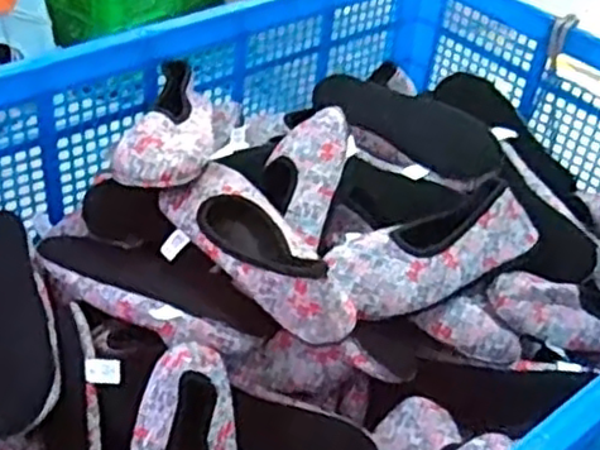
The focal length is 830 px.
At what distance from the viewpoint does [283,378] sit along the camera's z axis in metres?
0.81

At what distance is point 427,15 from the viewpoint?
1.29 m

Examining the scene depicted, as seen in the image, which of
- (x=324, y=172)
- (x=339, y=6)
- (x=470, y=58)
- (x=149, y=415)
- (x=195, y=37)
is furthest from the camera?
(x=470, y=58)

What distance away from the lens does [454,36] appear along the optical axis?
1291 mm

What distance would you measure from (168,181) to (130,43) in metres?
0.25

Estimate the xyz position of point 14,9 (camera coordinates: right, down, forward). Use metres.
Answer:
(-0.559, -0.422, 1.622)

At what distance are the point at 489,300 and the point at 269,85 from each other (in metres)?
0.46

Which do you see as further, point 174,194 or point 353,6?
point 353,6

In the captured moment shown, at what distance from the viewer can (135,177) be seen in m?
0.80

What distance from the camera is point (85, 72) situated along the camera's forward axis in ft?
3.11

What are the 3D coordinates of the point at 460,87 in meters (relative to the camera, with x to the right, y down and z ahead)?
(0.213, -0.182, 1.101)

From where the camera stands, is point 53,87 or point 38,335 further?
point 53,87

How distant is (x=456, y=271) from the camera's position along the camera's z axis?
838 millimetres

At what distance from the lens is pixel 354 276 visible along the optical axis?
80.3cm

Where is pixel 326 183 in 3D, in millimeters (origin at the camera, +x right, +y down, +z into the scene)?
(29, -44, 892)

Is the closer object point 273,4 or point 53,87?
point 53,87

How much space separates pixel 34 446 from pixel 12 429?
9.6 centimetres

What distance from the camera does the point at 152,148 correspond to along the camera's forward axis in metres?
0.81

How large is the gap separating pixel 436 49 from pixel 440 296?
1.972 feet

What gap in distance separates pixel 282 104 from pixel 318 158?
30.0 cm

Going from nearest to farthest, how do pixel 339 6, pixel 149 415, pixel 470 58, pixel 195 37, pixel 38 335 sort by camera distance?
pixel 149 415 → pixel 38 335 → pixel 195 37 → pixel 339 6 → pixel 470 58

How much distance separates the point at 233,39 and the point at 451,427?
22.07 inches

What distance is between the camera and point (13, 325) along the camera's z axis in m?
0.81
